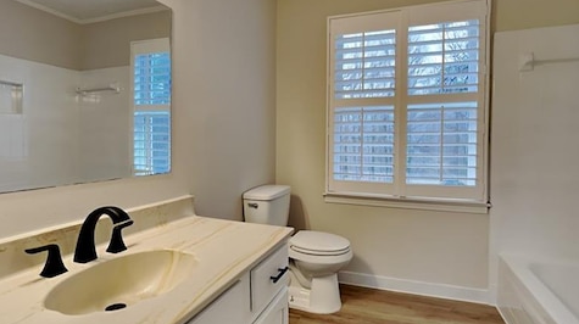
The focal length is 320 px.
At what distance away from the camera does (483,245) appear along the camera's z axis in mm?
2274

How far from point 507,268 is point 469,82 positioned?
48.5 inches

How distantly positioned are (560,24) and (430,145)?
3.60ft

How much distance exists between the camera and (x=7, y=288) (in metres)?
0.81

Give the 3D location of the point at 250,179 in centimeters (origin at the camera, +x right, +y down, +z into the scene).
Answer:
(-27, 12, 229)

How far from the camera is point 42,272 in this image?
88cm

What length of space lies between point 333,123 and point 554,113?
144 cm

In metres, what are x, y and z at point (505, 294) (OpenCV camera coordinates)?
(1.38, 0.84, 2.12)

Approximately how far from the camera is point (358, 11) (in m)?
2.43

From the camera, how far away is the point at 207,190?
178 centimetres

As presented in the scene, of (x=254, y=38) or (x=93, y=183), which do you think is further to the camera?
(x=254, y=38)

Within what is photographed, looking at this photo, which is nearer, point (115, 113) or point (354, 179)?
point (115, 113)

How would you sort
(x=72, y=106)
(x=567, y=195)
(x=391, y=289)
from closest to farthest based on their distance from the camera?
(x=72, y=106) → (x=567, y=195) → (x=391, y=289)

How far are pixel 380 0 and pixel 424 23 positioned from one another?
1.28ft

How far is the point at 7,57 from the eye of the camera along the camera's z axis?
2.82 feet

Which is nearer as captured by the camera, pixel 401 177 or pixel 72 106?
pixel 72 106

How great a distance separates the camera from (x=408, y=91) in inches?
90.7

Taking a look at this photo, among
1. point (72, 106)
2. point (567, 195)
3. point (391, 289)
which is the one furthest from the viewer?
point (391, 289)

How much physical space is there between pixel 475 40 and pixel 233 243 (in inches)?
82.3

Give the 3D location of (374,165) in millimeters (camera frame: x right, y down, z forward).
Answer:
(646, 15, 2433)

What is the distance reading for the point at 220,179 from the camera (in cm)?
189

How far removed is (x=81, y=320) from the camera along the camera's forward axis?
67 cm

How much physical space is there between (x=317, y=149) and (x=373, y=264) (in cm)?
99
